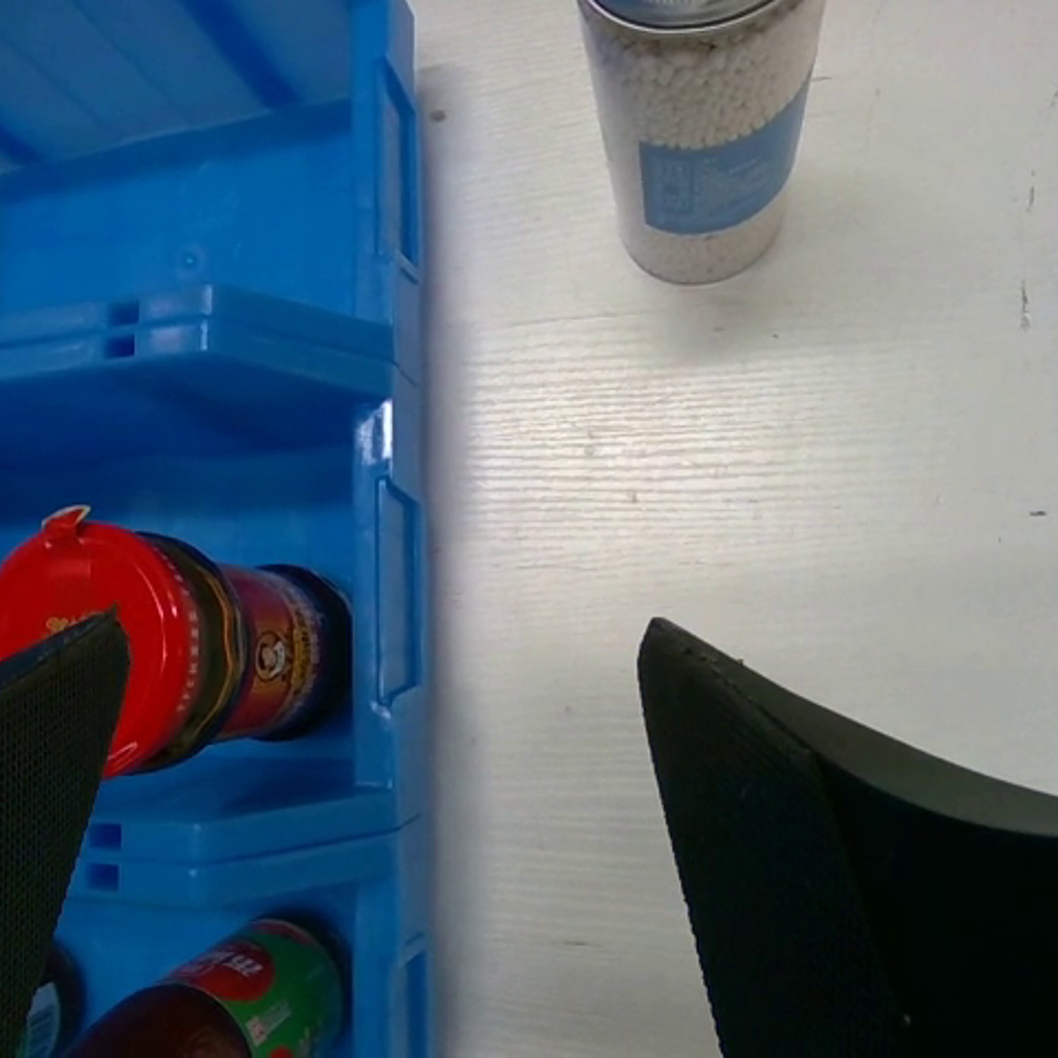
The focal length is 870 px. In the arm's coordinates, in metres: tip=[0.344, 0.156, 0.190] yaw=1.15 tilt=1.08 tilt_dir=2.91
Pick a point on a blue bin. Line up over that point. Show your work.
Blue bin: at (71, 252)
Where the gripper would land: (555, 661)
Offset right in the picture: about -0.222 m
Offset up in the picture: about 0.189 m
Picture right, in the arm's axes = (cos(yaw), sin(yaw)) = (cos(1.15), sin(1.15)) = (0.408, 0.913)
Picture up, in the arm's axes = (-sin(yaw), cos(yaw)) = (-0.913, 0.408)
Move = offset right * picture right + offset up * picture up = -0.222 * (0.408, 0.913) + 0.189 * (-0.913, 0.408) = (-0.263, -0.126) m
Goal = tip + move = (0.344, 0.156) + (-0.263, -0.126) = (0.081, 0.030) m
Distance to move = sqrt((-0.263)^2 + (-0.126)^2) = 0.292 m
Already lined up (within 0.02 m)? 0.292 >= 0.02, so no
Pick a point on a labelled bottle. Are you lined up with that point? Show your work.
Labelled bottle: at (263, 997)
Where the gripper would land: (555, 661)
Offset right in the picture: about -0.079 m
Offset up in the picture: about -0.104 m
Picture right, in the arm's axes = (cos(yaw), sin(yaw)) = (cos(1.15), sin(1.15)) = (0.408, 0.913)
Picture up, in the arm's axes = (-sin(yaw), cos(yaw)) = (-0.913, 0.408)
Move = offset right * picture right + offset up * picture up = -0.079 * (0.408, 0.913) + (-0.104) * (-0.913, 0.408) = (0.063, -0.115) m
Goal = tip + move = (0.344, 0.156) + (0.063, -0.115) = (0.407, 0.041) m
Distance to move = sqrt(0.063^2 + (-0.115)^2) = 0.131 m
Lined up (within 0.02 m)? 0.131 >= 0.02, so no
